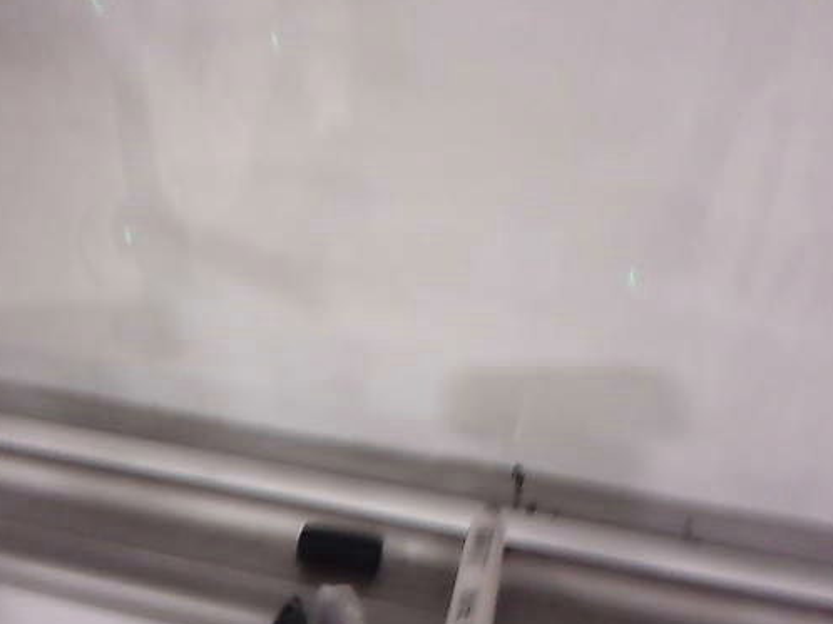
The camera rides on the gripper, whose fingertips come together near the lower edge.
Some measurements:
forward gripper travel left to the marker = 106 mm.
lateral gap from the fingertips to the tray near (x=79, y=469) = 133 mm to the left.
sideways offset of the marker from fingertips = 39 mm to the right.
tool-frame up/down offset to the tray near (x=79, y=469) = 164 mm down.
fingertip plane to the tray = 205 mm.
